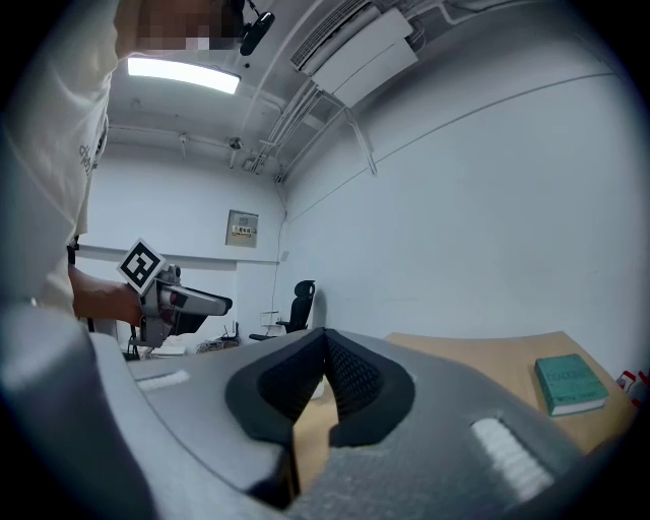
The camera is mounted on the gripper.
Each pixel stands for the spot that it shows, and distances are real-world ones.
The distance from the point at 262,222 to the point at 320,294 is 4.7 feet.
Out of the point at 200,271 and the point at 243,156, closest to the camera is the point at 200,271.
Going straight from the point at 273,330 to the point at 460,302 covers 7.2 feet.
The distance from the camera to the point at 320,294 is 5.2 feet.
